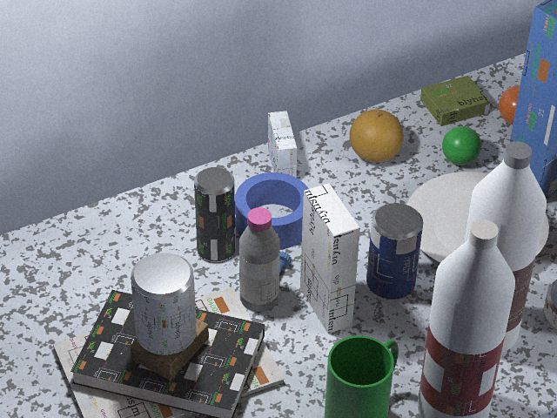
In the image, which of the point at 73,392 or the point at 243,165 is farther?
the point at 243,165

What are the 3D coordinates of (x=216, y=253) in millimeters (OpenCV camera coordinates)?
(-84, 61, 1765)

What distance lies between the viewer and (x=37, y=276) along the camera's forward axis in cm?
175.8

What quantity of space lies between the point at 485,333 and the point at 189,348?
37.3 cm

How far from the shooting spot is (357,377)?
5.242 feet

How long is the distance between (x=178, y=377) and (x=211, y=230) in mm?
227

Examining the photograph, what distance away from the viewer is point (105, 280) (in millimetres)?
1754

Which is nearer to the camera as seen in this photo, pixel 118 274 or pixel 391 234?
pixel 391 234

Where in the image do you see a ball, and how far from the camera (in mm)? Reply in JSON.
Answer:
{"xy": [461, 145], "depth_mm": 1889}

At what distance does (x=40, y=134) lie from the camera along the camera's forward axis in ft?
6.886

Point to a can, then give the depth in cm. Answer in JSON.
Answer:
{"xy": [215, 213], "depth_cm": 171.2}

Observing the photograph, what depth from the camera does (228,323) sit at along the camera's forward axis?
1.659 m

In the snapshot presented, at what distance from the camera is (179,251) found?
70.69 inches

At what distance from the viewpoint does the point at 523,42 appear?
255.1 centimetres

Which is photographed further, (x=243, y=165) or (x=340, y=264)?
(x=243, y=165)

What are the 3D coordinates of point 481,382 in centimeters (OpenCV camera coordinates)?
(23.5, 20.1, 151.4)

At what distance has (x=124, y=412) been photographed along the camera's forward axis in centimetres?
158.7

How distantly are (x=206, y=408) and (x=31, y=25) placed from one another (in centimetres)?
69.9

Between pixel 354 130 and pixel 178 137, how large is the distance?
455 mm
